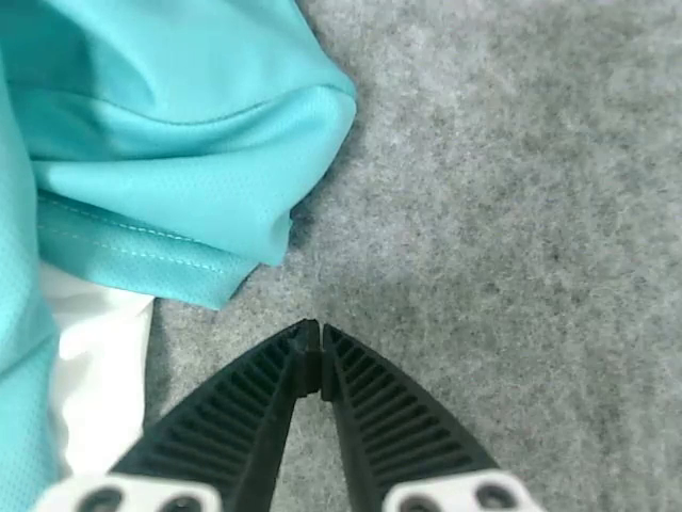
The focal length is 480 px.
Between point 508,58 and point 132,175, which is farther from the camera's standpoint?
point 508,58

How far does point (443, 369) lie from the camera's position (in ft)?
0.436

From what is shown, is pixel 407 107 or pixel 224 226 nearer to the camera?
pixel 224 226

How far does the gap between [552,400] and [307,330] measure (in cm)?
7.0

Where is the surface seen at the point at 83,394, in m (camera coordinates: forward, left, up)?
(0.128, 0.071, -0.037)

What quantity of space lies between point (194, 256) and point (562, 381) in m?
0.106

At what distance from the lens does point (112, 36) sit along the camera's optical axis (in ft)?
0.388

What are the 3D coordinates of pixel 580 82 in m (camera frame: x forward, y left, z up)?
(0.138, -0.065, 0.050)

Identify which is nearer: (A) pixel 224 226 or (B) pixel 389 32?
(A) pixel 224 226

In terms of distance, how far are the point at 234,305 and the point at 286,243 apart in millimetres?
25

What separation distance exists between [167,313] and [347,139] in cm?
7.2

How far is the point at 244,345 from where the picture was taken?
0.137m

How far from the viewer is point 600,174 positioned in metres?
0.136

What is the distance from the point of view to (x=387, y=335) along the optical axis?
0.135 meters

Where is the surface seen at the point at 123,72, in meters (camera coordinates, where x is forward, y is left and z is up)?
(0.123, 0.058, 0.047)

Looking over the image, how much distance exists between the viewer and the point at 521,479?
12.9 centimetres

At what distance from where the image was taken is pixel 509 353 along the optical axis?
0.133 m

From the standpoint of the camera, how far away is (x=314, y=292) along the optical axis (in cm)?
13.7

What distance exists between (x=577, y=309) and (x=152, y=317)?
120mm

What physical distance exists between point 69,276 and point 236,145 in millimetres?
58

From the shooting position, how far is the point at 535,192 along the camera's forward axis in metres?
0.136
